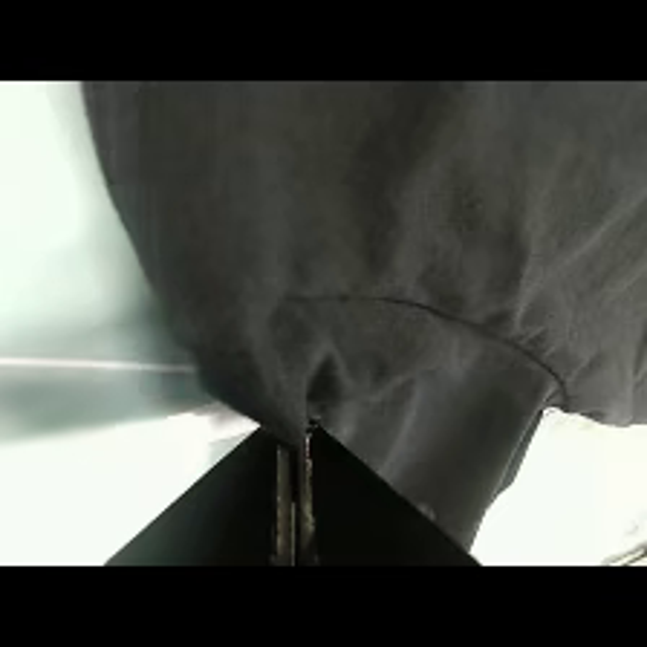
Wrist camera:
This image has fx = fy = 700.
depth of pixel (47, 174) 4.1 in
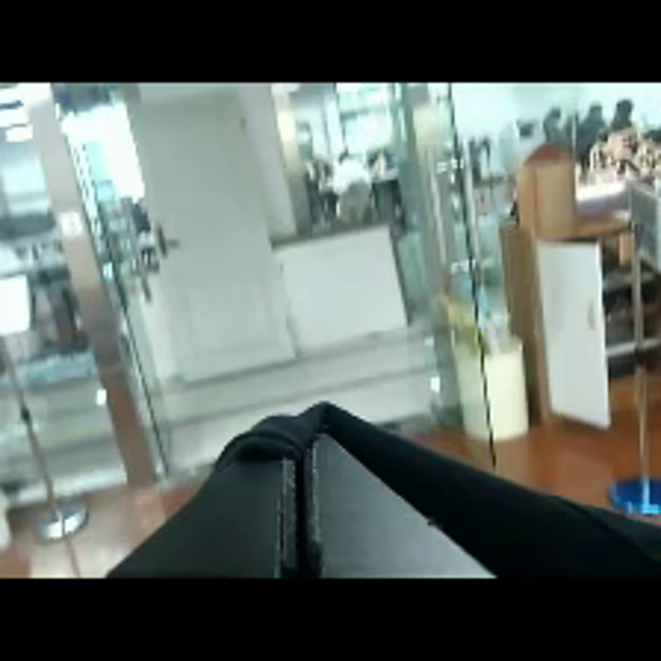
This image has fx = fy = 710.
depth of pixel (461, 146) 105.2 in
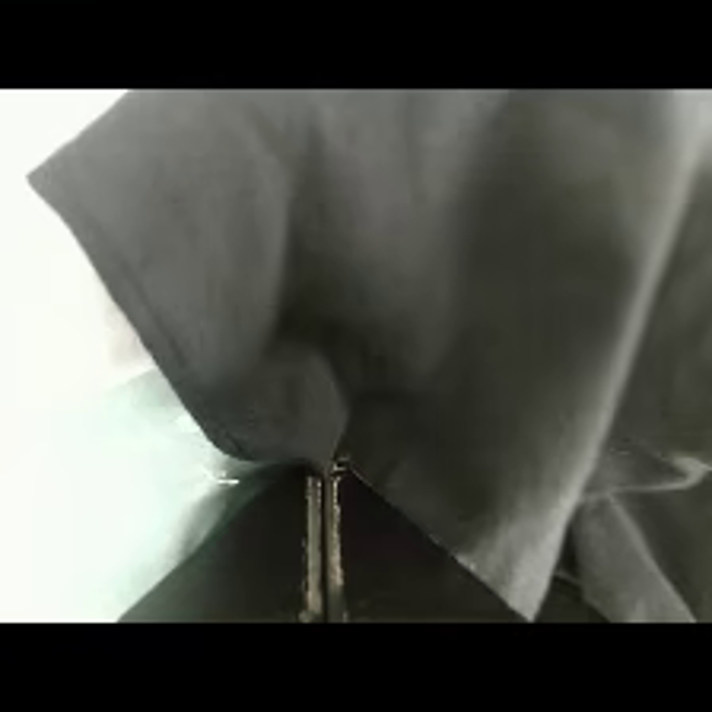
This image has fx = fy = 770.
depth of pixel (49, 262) 5.3 in
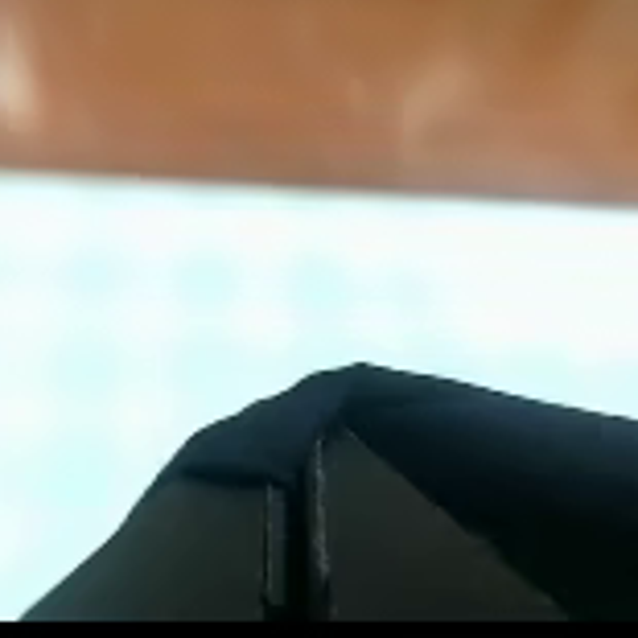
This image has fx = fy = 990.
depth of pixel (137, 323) 25.5 in
